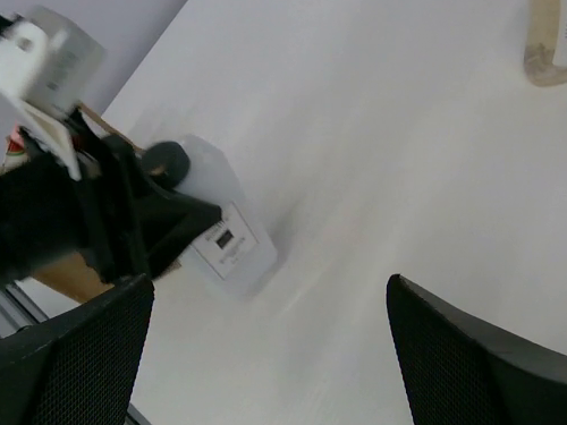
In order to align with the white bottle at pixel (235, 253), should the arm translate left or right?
The white bottle at pixel (235, 253) is positioned to the gripper's left.

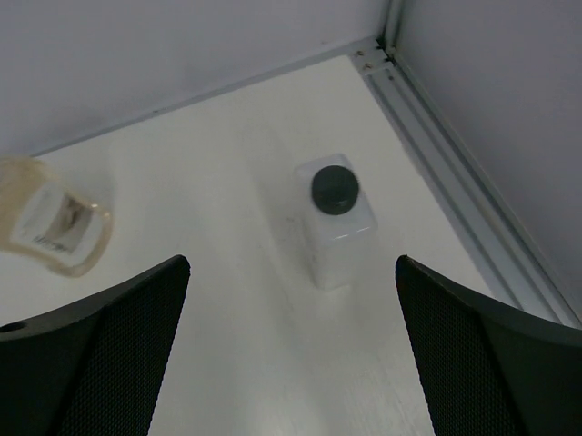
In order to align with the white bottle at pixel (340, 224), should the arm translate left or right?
The white bottle at pixel (340, 224) is positioned to the gripper's right.

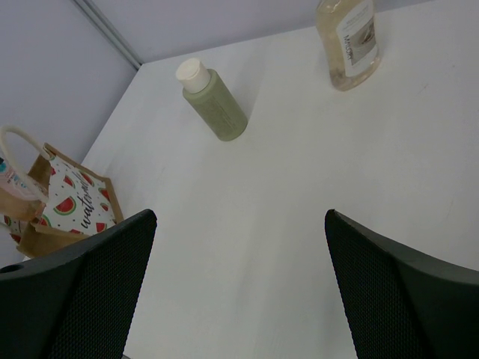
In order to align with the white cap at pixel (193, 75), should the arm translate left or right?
The white cap at pixel (193, 75) is positioned to the gripper's left.

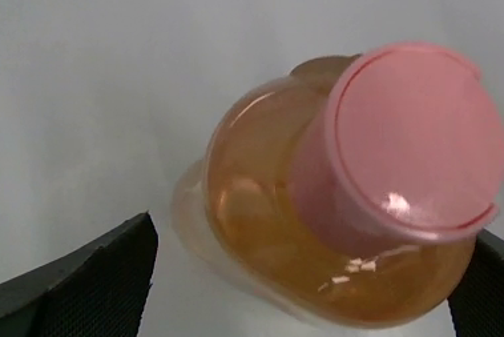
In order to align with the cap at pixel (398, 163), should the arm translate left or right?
The cap at pixel (398, 163) is positioned to the gripper's right.

